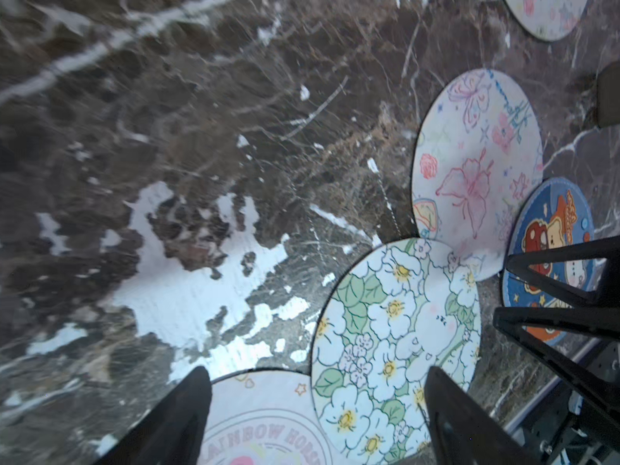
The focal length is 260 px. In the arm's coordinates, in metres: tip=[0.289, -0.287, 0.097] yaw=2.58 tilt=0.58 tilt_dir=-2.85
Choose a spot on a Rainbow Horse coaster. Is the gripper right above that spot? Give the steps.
Rainbow Horse coaster: at (271, 426)
Where the gripper would land: (266, 307)
Gap right in the picture ≈ 0.002 m
Gap up in the picture ≈ -0.079 m
Picture right, in the arm's axes = (cos(yaw), sin(yaw)) = (cos(2.58), sin(2.58)) = (-0.846, 0.533)
Picture up, in the arm's axes = (-sin(yaw), cos(yaw)) = (-0.533, -0.846)
Move = gap right × picture right + gap up × picture up = 0.002 × (-0.846, 0.533) + (-0.079) × (-0.533, -0.846) = (0.040, 0.068) m
Goal = tip + move = (0.289, -0.287) + (0.040, 0.068) = (0.329, -0.219) m
Length of the move = √(0.040² + 0.068²) = 0.079 m
Lined up (within 0.02 m)? 0.079 ≥ 0.02, so no
